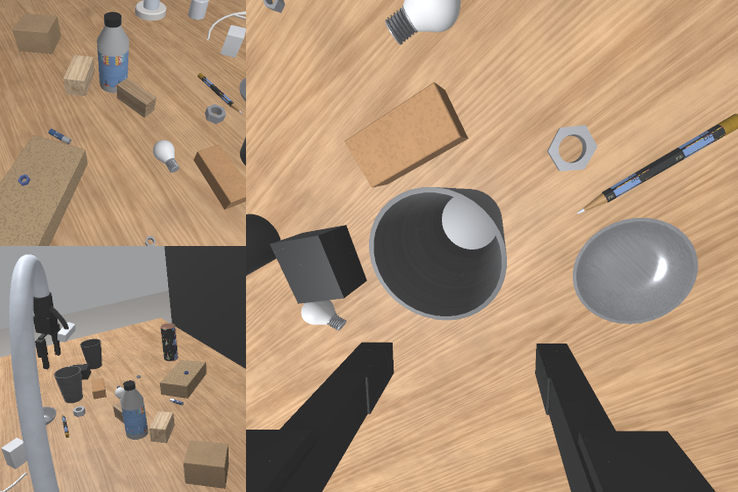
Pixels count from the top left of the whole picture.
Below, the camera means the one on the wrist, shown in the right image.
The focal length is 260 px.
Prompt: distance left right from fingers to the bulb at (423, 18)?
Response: left: 3.5 centimetres

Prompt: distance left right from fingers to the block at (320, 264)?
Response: left: 14.8 centimetres

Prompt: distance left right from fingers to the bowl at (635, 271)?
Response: right: 14.5 centimetres

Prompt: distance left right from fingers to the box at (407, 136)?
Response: left: 5.4 centimetres

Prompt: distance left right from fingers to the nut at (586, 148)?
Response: right: 8.5 centimetres

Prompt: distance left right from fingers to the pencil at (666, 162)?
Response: right: 14.8 centimetres

